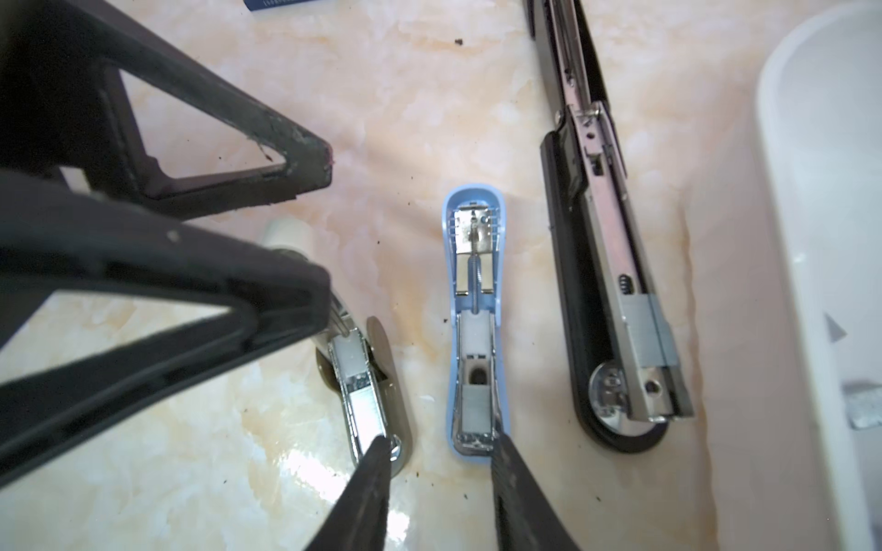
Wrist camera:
[request] A tight bounding box around the grey strip located at (472, 405) must grow to also include the long stapler located at (616, 286). Which side edge has to be pushed outward, the right or left one?
[reply] right
[request] Dragging the mouse pointer from the long stapler located at (616, 286) to the grey strip located at (472, 405) in this image, which way would it move, right or left?
[reply] left
[request] After a quarter turn clockwise of the image, which of the long stapler located at (616, 286) or the grey strip located at (472, 405) lies closer to the right edge?
[reply] the long stapler
